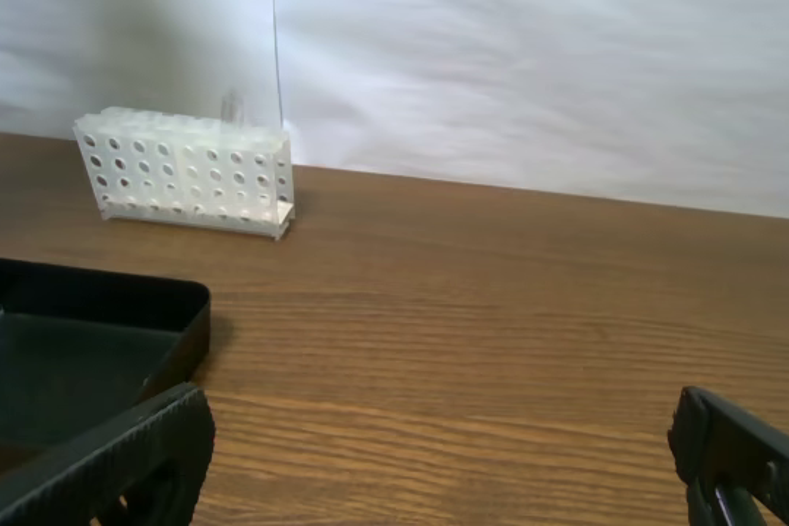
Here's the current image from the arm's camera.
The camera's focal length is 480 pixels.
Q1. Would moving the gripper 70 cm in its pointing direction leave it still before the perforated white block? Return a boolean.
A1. False

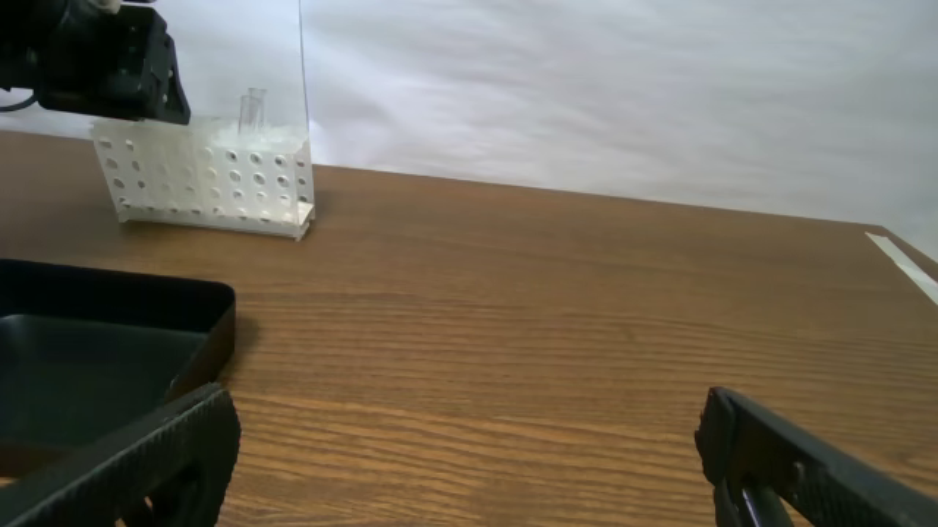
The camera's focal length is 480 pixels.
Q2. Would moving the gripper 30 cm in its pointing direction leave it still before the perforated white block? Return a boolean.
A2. True

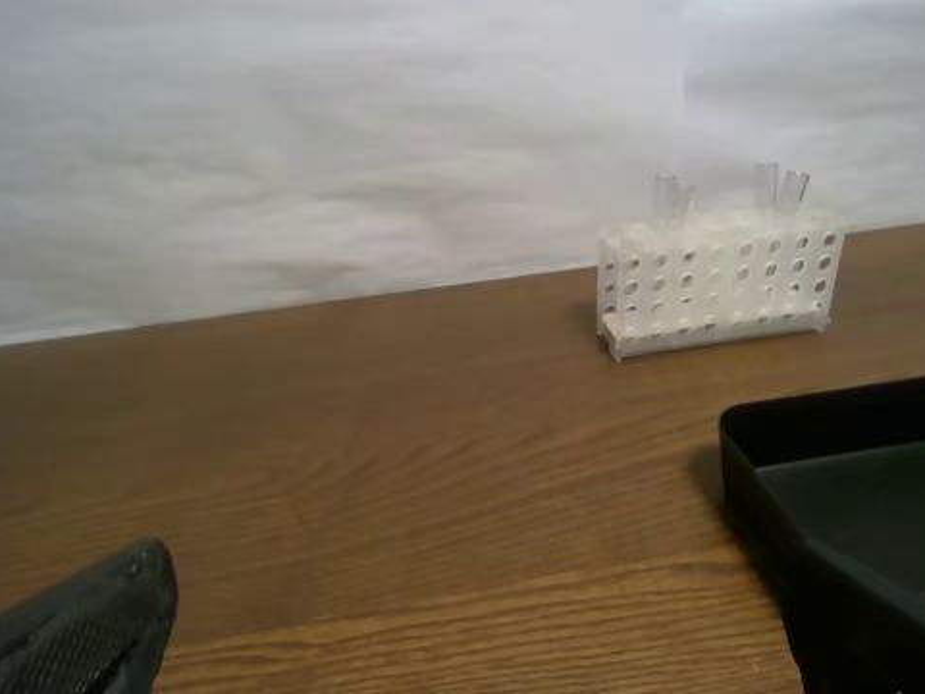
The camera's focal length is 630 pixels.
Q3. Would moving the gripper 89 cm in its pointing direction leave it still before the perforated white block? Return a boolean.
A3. False

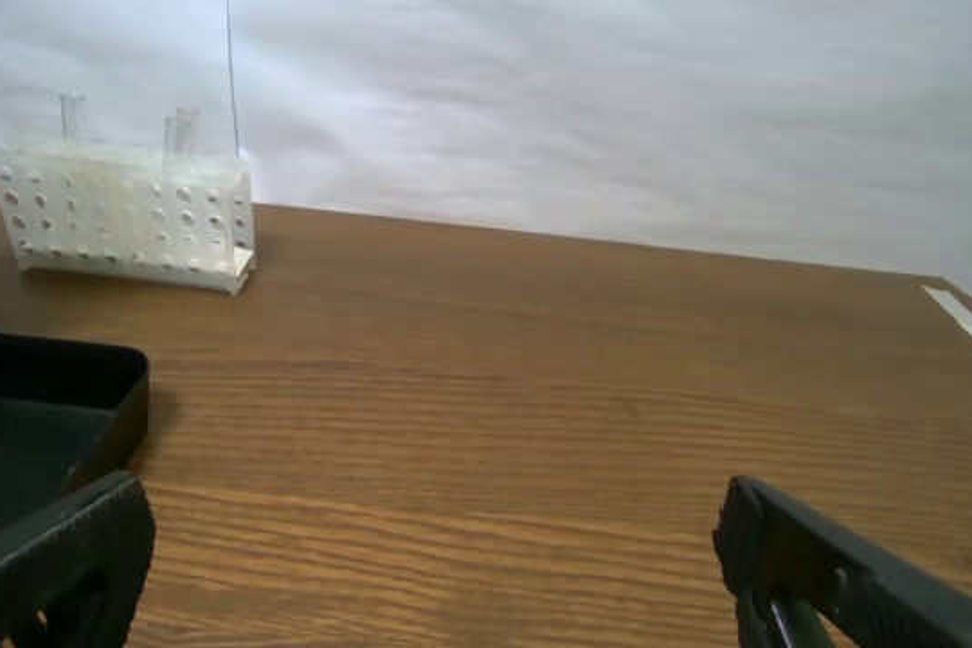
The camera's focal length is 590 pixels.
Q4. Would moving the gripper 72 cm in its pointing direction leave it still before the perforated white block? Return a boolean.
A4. False

